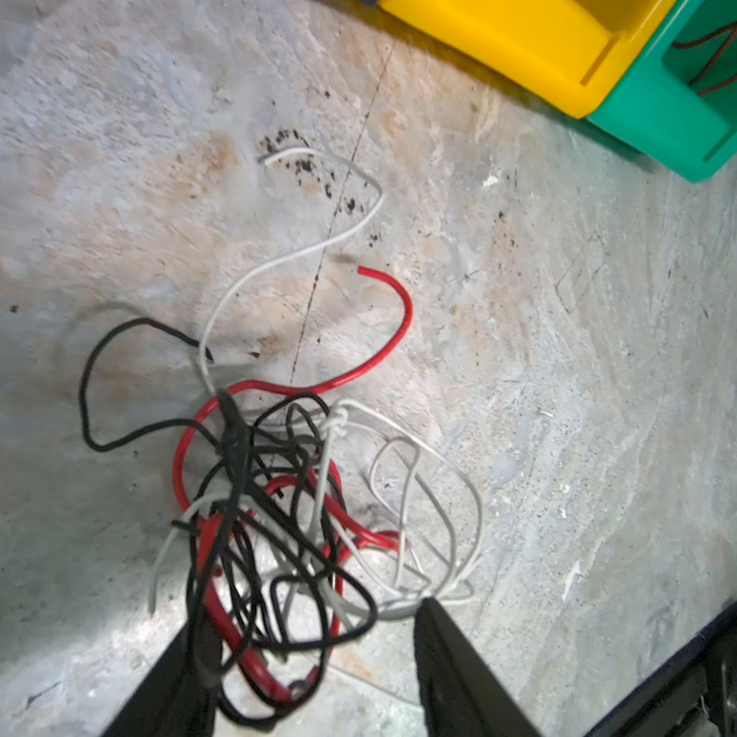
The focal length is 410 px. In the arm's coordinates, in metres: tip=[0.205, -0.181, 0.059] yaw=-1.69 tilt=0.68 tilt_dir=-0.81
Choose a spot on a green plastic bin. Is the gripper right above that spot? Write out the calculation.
Green plastic bin: pixel (692, 131)
Going straight down, the gripper lands at: (244, 549)
Error right in the image: about 0.236 m
Error up in the image: about 0.181 m
Image right, in the arm's axes = (cos(yaw), sin(yaw)) = (cos(-1.69), sin(-1.69)) = (-0.119, -0.993)
Image up, in the arm's axes = (-sin(yaw), cos(yaw)) = (0.993, -0.119)
Move = error right * image right + error up * image up = 0.236 * (-0.119, -0.993) + 0.181 * (0.993, -0.119) = (0.152, -0.256) m
Target = tip + move = (0.205, -0.181) + (0.152, -0.256) = (0.357, -0.437) m
Length of the move = sqrt(0.152^2 + (-0.256)^2) = 0.298 m
Lined up (within 0.02 m)? 0.298 >= 0.02, so no
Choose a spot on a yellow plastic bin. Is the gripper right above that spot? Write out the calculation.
Yellow plastic bin: pixel (565, 47)
Going straight down, the gripper lands at: (244, 549)
Error right in the image: about 0.123 m
Error up in the image: about 0.182 m
Image right, in the arm's axes = (cos(yaw), sin(yaw)) = (cos(-1.69), sin(-1.69)) = (-0.119, -0.993)
Image up, in the arm's axes = (-sin(yaw), cos(yaw)) = (0.993, -0.119)
Move = error right * image right + error up * image up = 0.123 * (-0.119, -0.993) + 0.182 * (0.993, -0.119) = (0.166, -0.144) m
Target = tip + move = (0.205, -0.181) + (0.166, -0.144) = (0.371, -0.325) m
Length of the move = sqrt(0.166^2 + (-0.144)^2) = 0.220 m
Lined up (within 0.02 m)? 0.220 >= 0.02, so no
